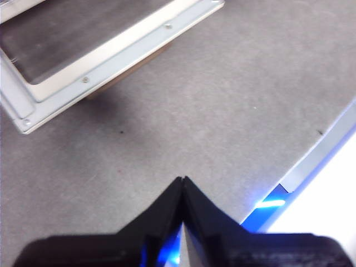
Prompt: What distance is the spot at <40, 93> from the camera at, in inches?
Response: 10.8 in

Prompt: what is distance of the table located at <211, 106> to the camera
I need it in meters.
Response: 0.346 m

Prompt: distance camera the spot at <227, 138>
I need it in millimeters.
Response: 338 mm

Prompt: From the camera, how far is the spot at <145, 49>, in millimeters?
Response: 302 mm

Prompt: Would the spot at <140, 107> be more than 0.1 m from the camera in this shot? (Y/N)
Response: Y

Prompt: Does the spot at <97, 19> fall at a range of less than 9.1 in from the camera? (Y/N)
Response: N

